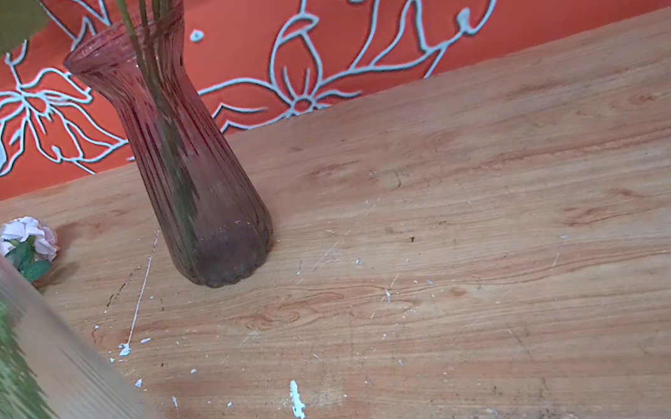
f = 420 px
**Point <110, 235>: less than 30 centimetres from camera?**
nope

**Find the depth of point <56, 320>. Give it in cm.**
16.2 centimetres

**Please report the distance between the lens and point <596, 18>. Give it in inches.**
23.3 inches

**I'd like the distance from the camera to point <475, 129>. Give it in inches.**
19.0 inches

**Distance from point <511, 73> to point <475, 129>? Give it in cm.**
10.6 centimetres

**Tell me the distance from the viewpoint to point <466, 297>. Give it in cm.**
32.8 centimetres

